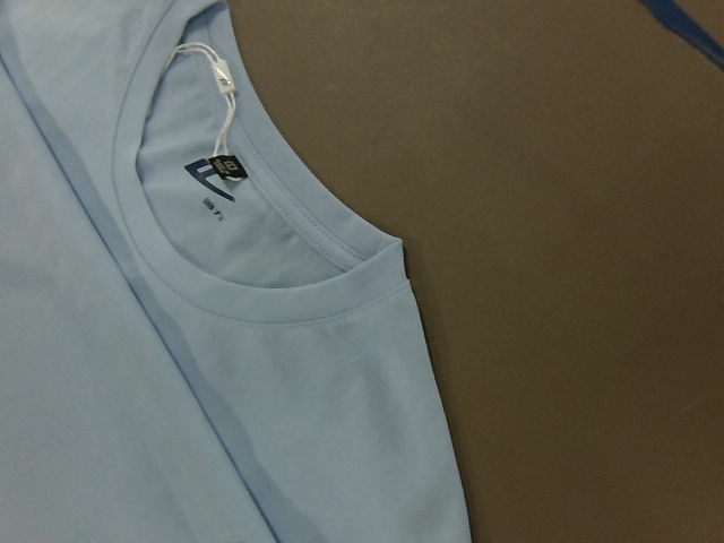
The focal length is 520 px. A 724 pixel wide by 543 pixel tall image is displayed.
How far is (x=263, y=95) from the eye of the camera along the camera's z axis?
0.867 feet

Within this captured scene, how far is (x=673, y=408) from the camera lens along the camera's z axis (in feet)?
0.667

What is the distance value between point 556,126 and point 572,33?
42 millimetres

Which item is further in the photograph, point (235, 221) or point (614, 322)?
point (235, 221)

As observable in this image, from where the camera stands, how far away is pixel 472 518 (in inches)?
8.61

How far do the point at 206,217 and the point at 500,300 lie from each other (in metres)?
0.150

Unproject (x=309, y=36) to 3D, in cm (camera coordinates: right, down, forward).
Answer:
(-2.7, -11.6, 26.1)

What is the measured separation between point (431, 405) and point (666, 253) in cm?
11.4

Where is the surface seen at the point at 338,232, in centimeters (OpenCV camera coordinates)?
(-1.2, -1.8, 24.8)

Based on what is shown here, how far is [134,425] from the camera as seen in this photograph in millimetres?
264

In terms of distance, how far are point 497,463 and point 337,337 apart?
87 mm

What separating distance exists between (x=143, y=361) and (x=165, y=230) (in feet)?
0.223

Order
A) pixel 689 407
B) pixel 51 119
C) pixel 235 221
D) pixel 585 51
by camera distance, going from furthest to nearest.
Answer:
1. pixel 51 119
2. pixel 235 221
3. pixel 585 51
4. pixel 689 407

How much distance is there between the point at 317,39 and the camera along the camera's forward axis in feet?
0.852

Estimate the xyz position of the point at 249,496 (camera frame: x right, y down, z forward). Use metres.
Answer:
(-0.053, 0.106, 0.244)

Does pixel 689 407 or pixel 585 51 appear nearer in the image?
pixel 689 407

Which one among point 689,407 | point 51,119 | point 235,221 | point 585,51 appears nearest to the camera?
point 689,407

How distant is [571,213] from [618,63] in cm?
6.7

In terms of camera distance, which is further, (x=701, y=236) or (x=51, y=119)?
(x=51, y=119)

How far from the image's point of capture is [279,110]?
10.28 inches

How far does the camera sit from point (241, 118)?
10.46 inches

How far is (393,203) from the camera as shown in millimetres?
242

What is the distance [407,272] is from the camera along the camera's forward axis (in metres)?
0.237
